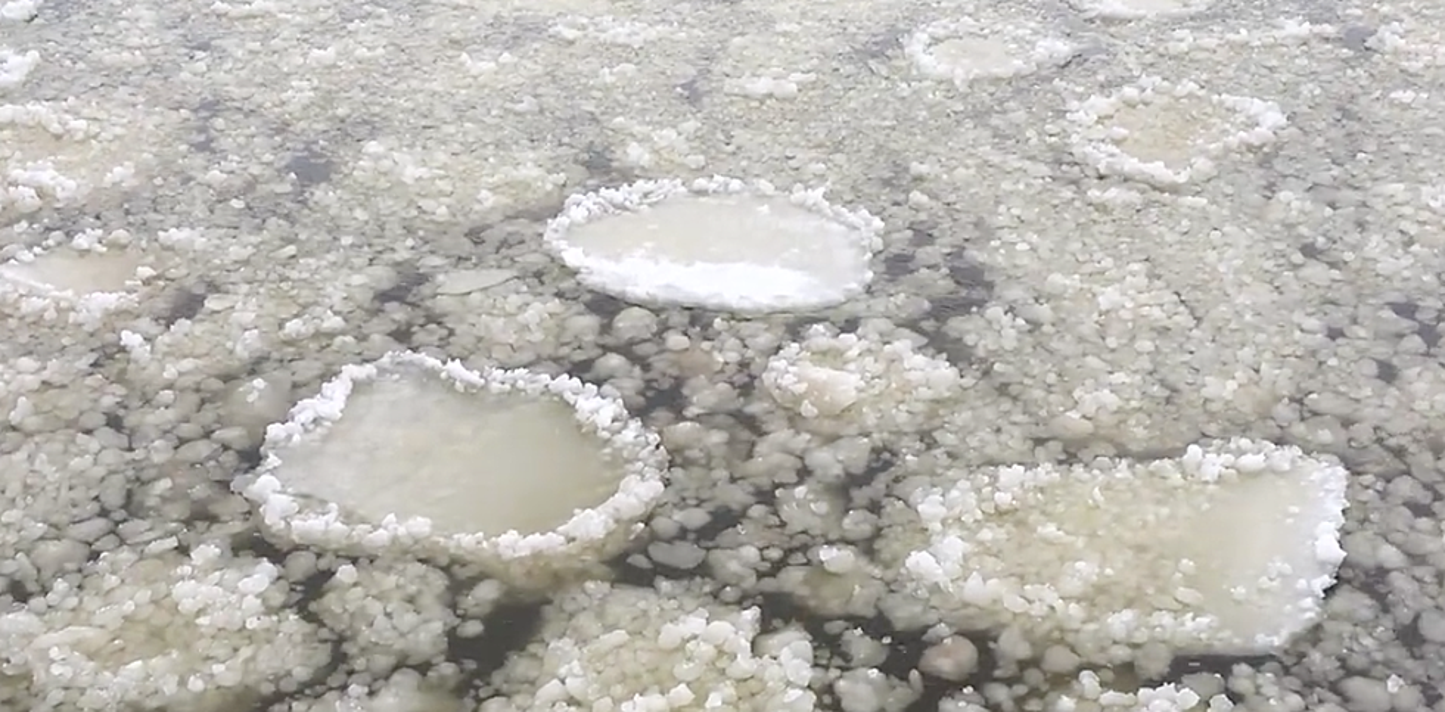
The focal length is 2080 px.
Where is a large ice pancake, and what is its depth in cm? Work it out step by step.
Pixel: (459, 468)
Endpoints: (267, 459), (662, 476)
Apparent size = sqrt((662 - 267)^2 + (476 - 459)^2) = 395 px
Actual size: about 74.5 cm
Depth = focal length * actual size / apparent size = 2080 * 74.5 / 395 = 392.3 cm
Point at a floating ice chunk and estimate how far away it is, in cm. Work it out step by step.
Pixel: (1136, 550)
Endpoints: (906, 563), (1339, 546)
Apparent size = sqrt((1339 - 906)^2 + (563 - 546)^2) = 433 px
Actual size: about 77.5 cm
Depth = focal length * actual size / apparent size = 2080 * 77.5 / 433 = 372.3 cm
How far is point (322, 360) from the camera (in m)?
4.211
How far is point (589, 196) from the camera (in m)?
4.759
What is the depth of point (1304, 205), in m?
4.700
